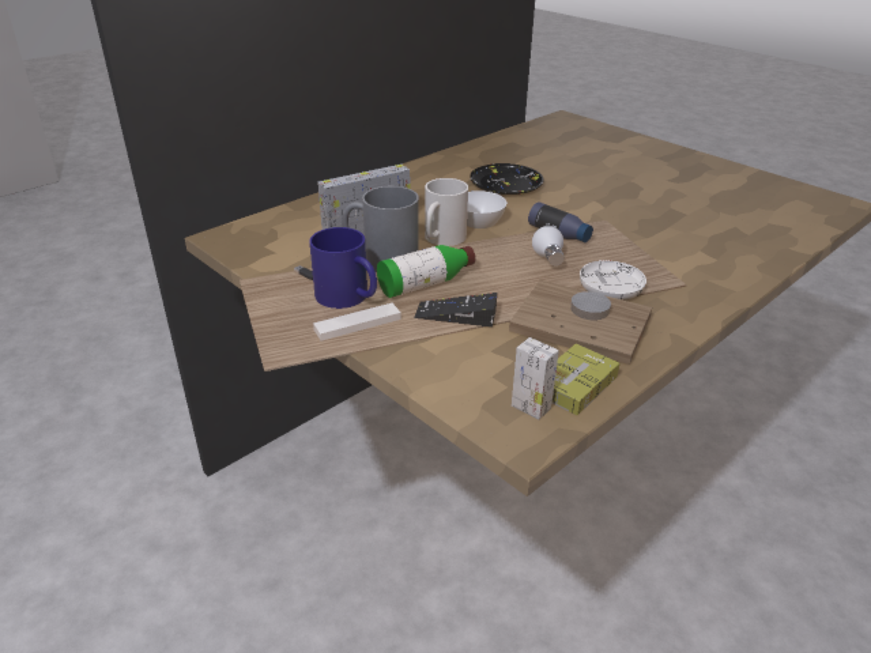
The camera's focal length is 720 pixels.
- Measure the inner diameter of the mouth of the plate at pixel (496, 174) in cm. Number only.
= 14
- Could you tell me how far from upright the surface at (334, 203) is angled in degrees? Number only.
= 1
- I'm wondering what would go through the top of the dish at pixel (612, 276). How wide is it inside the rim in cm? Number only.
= 10
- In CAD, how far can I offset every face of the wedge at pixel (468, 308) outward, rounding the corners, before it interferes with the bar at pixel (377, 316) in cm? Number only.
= 2
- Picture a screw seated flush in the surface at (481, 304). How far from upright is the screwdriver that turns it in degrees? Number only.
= 15
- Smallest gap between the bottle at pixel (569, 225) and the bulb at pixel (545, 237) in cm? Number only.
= 3
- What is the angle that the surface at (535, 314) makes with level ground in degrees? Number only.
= 0
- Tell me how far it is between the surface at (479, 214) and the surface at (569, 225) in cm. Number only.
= 15
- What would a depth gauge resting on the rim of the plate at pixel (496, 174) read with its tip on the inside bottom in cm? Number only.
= 1
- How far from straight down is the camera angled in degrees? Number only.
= 56
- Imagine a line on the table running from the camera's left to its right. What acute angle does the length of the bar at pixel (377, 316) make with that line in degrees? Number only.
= 27
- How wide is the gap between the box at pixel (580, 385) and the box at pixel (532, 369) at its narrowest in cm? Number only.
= 1
